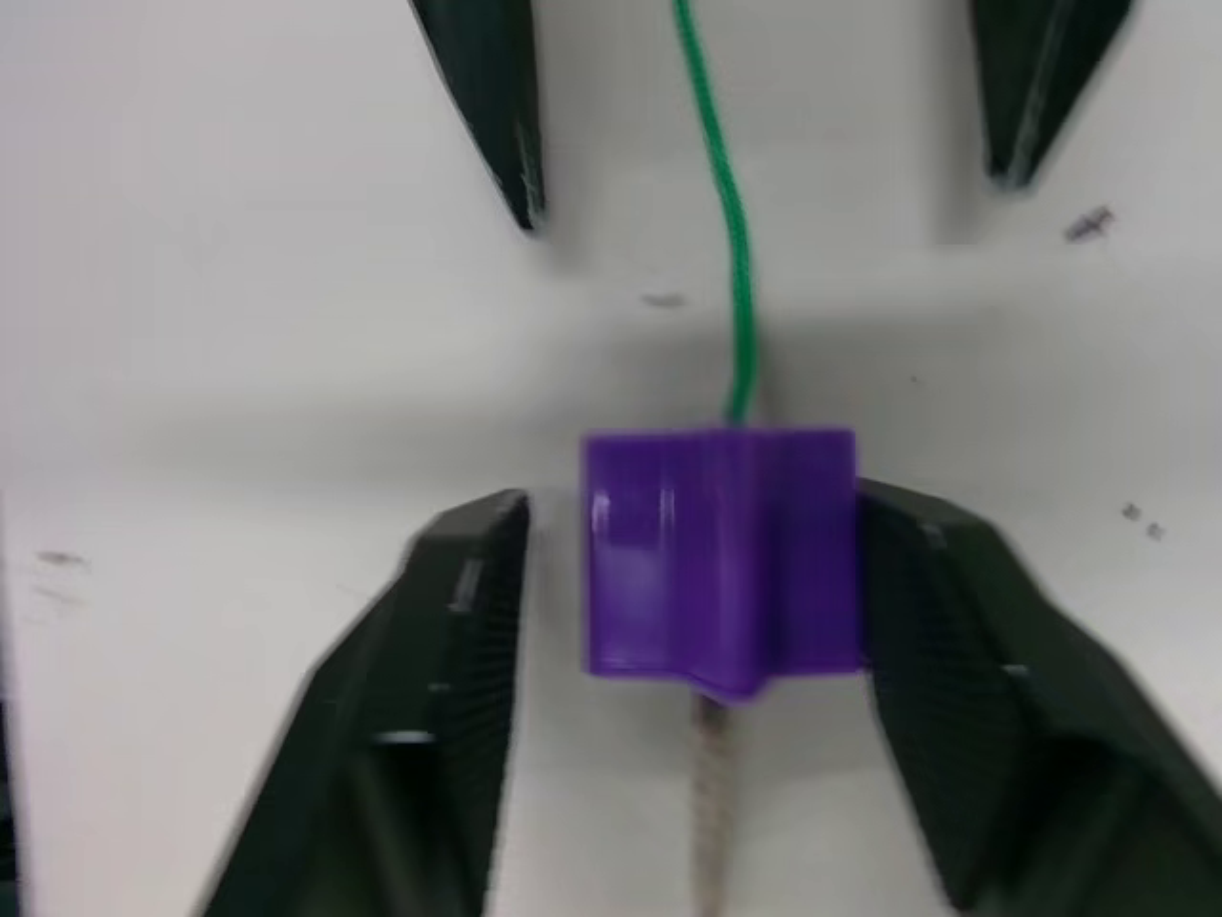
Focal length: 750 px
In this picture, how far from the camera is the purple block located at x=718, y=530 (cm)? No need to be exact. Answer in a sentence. The purple block located at x=718, y=530 lies at roughly 9 centimetres from the camera.
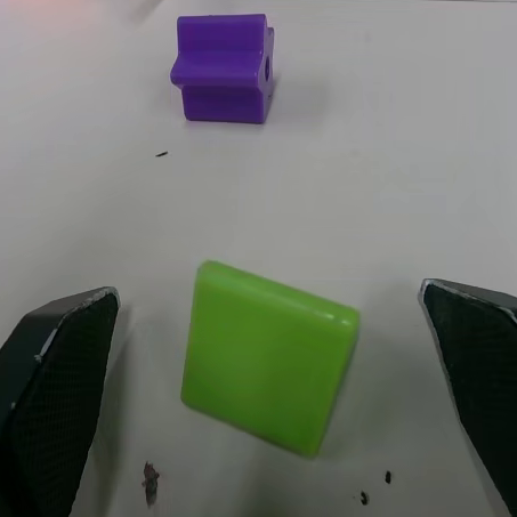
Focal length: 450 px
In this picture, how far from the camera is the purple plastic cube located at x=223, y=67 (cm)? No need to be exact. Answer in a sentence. The purple plastic cube located at x=223, y=67 lies at roughly 14 centimetres from the camera.
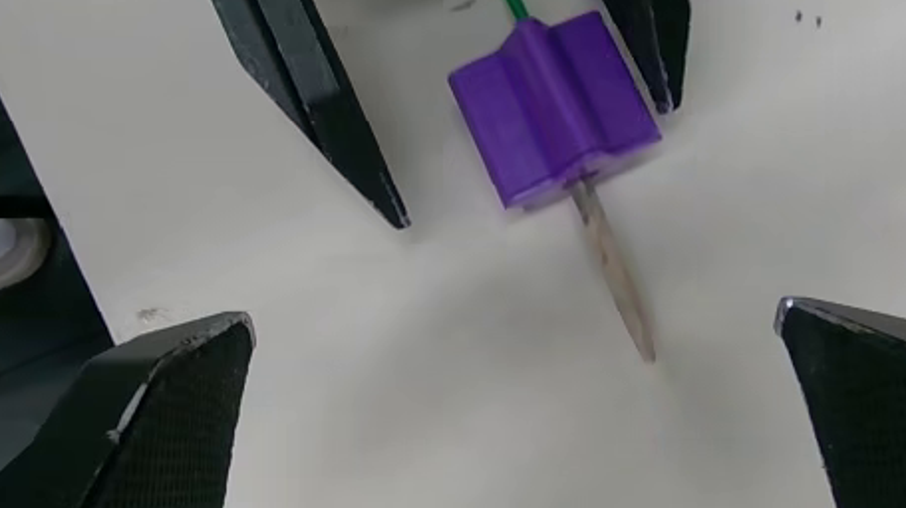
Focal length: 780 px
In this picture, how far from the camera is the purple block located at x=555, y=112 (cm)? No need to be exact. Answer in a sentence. The purple block located at x=555, y=112 lies at roughly 15 centimetres from the camera.
